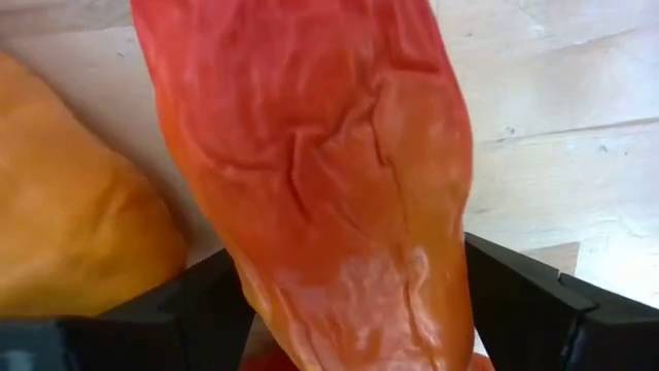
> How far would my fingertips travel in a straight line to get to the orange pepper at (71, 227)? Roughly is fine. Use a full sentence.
From the fingertips, the distance to the orange pepper at (71, 227) comes to 8 cm.
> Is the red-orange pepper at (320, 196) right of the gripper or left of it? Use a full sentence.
Compared with the jaws, the red-orange pepper at (320, 196) is off to the left.
